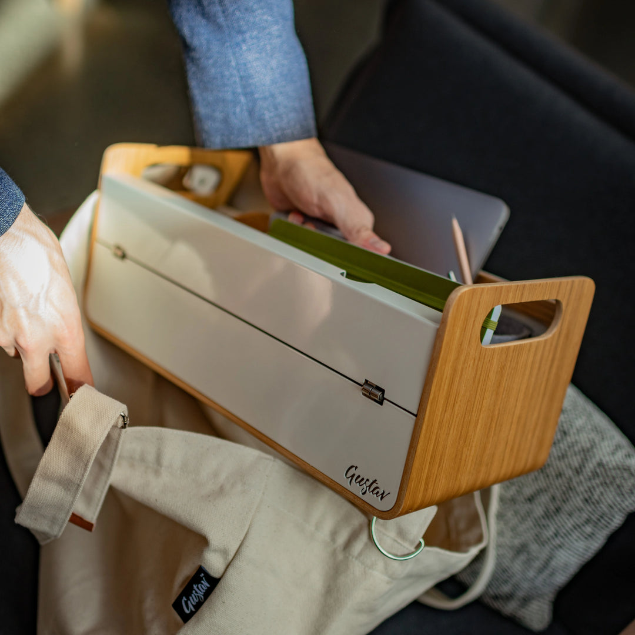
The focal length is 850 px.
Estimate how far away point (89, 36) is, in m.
0.813
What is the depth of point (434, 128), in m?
0.882
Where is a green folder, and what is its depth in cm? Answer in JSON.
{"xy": [372, 266], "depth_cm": 59.0}
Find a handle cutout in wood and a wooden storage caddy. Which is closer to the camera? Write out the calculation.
Handle cutout in wood: pixel (523, 321), depth ≈ 62.2 cm
Wooden storage caddy: pixel (461, 376), depth ≈ 51.8 cm
Compare the depths: 51.8 < 62.2
Answer: wooden storage caddy
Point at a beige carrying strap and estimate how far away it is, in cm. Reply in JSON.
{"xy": [74, 465], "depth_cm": 54.0}
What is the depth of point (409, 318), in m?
0.513
